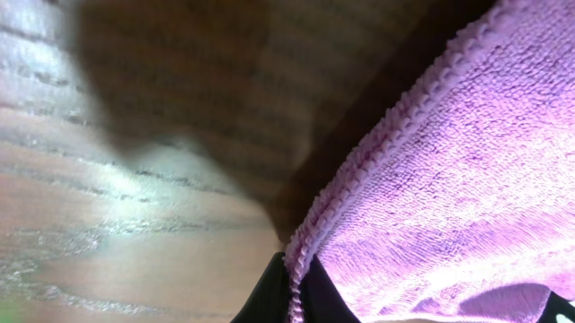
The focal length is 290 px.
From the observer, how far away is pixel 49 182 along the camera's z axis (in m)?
0.064

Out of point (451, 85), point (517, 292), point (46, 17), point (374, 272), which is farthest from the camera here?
point (517, 292)

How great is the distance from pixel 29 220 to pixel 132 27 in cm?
5.6

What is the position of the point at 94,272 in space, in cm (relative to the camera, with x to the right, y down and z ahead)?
(-6.1, 3.4, 9.0)

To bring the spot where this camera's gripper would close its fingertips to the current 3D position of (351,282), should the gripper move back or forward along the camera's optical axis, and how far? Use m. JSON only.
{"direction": "forward", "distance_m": 0.025}

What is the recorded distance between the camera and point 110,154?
0.063 metres

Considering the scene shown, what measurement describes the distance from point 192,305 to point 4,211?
76mm

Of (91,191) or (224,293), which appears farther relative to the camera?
(224,293)

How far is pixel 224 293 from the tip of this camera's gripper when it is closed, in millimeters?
41

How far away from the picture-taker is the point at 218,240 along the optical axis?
0.094m

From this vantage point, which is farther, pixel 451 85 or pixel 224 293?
pixel 224 293

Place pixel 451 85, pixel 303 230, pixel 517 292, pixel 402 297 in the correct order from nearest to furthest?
pixel 451 85 → pixel 303 230 → pixel 402 297 → pixel 517 292

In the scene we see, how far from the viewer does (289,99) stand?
0.064 meters

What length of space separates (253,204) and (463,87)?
63 mm

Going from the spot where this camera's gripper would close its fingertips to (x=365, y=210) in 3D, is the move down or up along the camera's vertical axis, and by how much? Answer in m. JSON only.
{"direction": "up", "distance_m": 0.018}

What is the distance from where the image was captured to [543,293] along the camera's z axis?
0.207 meters

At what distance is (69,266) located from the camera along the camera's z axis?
8.5 centimetres

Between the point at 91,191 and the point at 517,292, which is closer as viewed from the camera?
the point at 91,191

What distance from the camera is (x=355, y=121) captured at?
7.3 centimetres

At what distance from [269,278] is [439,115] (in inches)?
2.36

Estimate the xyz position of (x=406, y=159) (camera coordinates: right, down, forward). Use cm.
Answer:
(3.3, -0.1, 8.2)

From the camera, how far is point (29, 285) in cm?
8.6

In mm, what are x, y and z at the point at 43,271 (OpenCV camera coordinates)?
(-72, 32, 84)

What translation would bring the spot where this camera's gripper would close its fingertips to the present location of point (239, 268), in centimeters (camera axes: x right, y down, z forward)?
(-1.8, 0.6, 1.3)

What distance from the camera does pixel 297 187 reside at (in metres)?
0.085

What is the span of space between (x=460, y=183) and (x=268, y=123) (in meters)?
0.068
